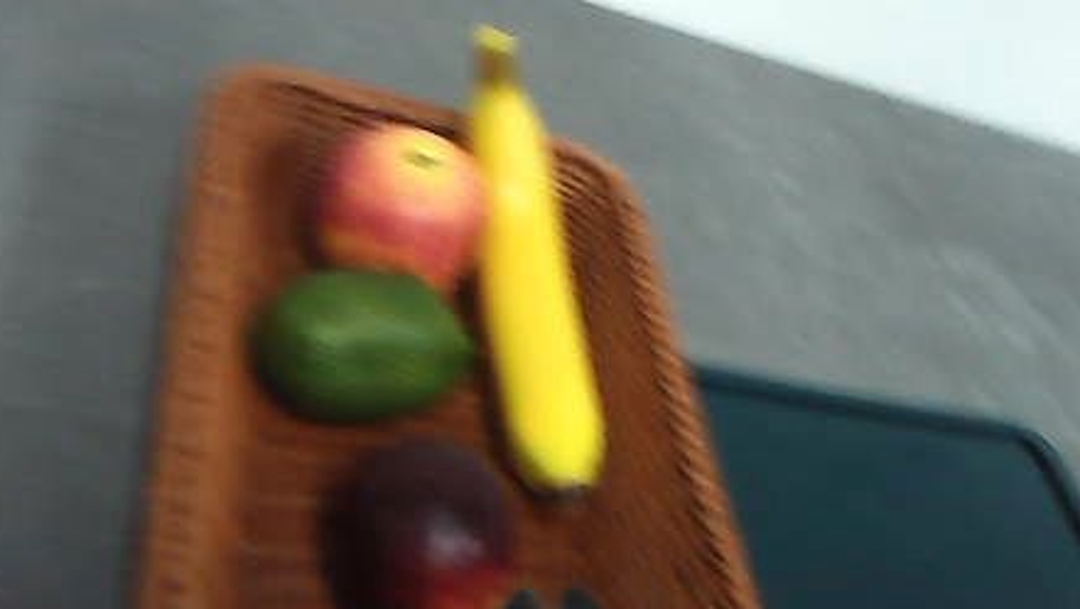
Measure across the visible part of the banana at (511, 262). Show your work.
True size ≈ 3.6 cm
Edges: (480, 269), (565, 252)
Size in the image = sqrt((565 - 480)^2 + (269 - 252)^2) = 87 px
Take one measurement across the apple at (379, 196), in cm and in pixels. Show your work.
True size ≈ 6.5 cm
Edges: (319, 182), (481, 221)
Size in the image = sqrt((481 - 319)^2 + (221 - 182)^2) = 167 px
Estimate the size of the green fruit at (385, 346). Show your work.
True size ≈ 7.8 cm
Edges: (254, 346), (472, 346)
Size in the image = 472 - 254 = 218 px
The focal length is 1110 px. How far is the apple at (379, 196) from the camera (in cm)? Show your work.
Distance = focal length * true size / size in the image = 1110 * 6.5 / 167 = 43.2 cm
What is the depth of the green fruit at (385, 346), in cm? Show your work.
Distance = focal length * true size / size in the image = 1110 * 7.8 / 218 = 39.7 cm
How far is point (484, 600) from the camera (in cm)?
34.8
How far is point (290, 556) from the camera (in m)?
0.375
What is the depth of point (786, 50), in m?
0.839
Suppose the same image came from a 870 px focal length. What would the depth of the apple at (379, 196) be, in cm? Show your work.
Distance = focal length * true size / size in the image = 870 * 6.5 / 167 = 33.9 cm
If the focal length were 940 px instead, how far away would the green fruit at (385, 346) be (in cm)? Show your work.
Distance = focal length * true size / size in the image = 940 * 7.8 / 218 = 33.6 cm
